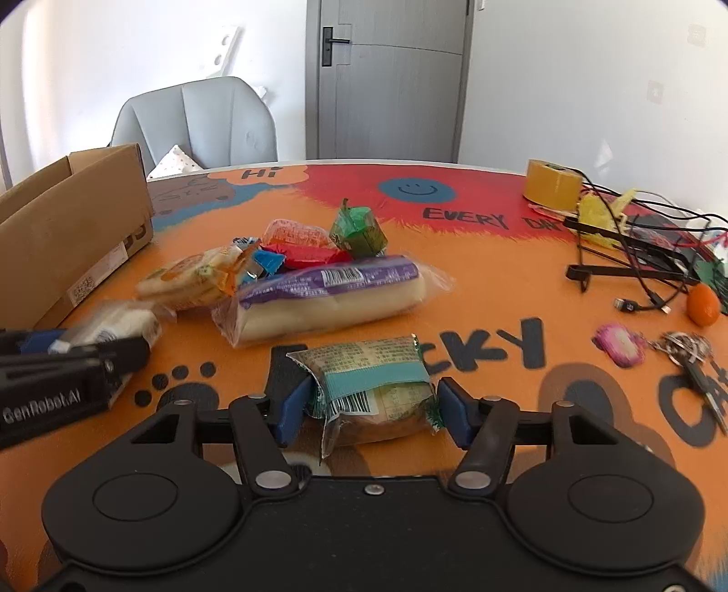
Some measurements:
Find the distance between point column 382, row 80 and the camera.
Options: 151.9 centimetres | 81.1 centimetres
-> 151.9 centimetres
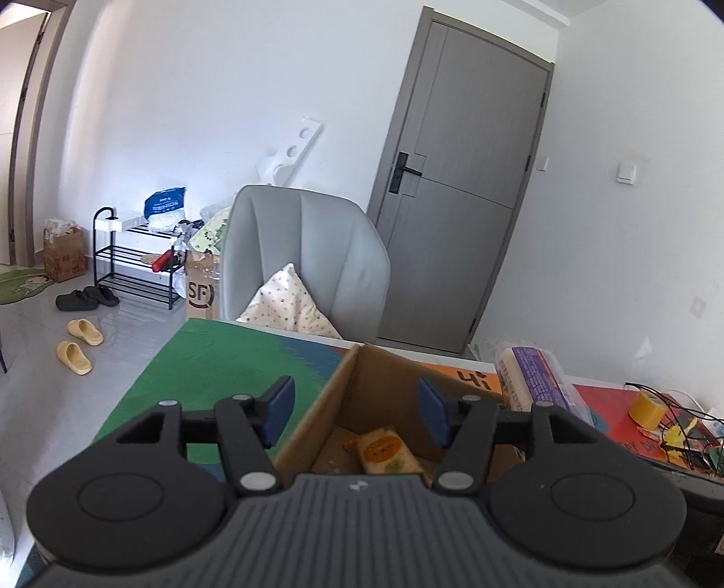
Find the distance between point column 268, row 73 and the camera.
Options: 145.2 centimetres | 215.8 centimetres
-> 145.2 centimetres
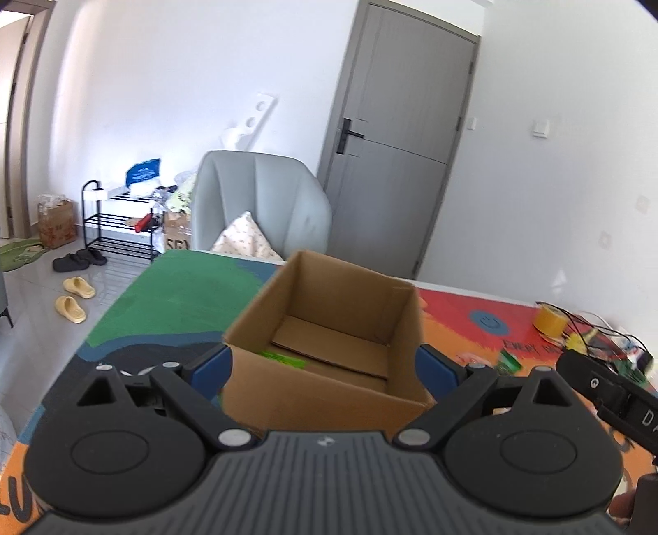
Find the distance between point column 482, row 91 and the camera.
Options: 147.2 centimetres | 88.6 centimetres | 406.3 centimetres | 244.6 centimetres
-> 147.2 centimetres
